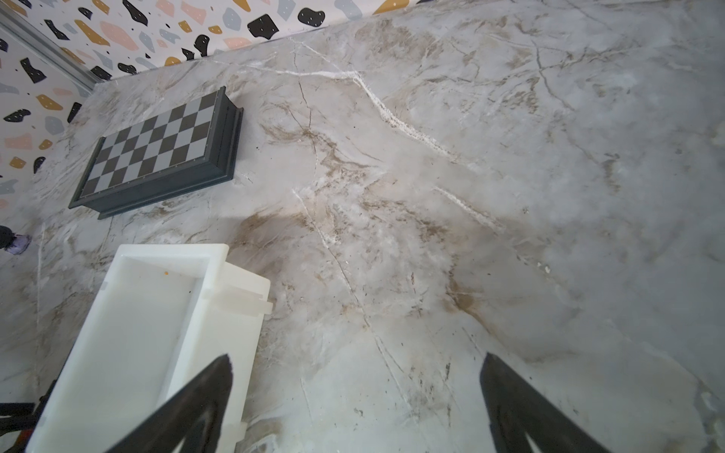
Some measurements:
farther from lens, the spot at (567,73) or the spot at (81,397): spot at (567,73)
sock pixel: no sock in this image
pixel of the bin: (171,251)
